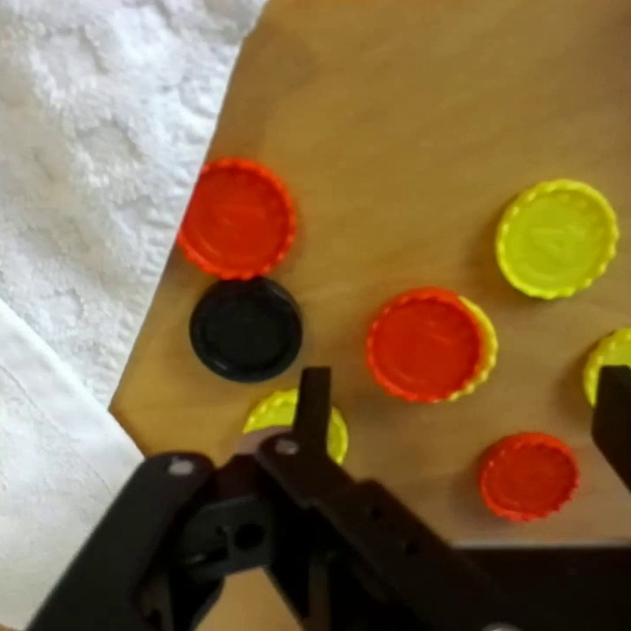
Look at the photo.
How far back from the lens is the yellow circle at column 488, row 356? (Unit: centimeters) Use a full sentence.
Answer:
Looking through the camera, the yellow circle at column 488, row 356 is about 17.9 centimeters away.
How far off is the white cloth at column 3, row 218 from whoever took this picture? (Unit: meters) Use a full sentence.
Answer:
Relative to the camera, the white cloth at column 3, row 218 sits at a depth of 0.164 meters.
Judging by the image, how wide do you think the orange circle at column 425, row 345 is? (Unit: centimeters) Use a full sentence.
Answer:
From the image, the width of the orange circle at column 425, row 345 is estimated at 3.3 centimeters.
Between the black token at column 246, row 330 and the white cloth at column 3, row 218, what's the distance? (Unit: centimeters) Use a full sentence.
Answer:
Going straight from the black token at column 246, row 330 to the white cloth at column 3, row 218 covers 6.8 centimeters.
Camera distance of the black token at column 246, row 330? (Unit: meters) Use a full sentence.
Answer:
Along the camera's viewing axis, the black token at column 246, row 330 is 0.181 meters out.
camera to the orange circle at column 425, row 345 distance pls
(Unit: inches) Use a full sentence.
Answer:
Measured from the camera, the orange circle at column 425, row 345 is 7.2 inches away.
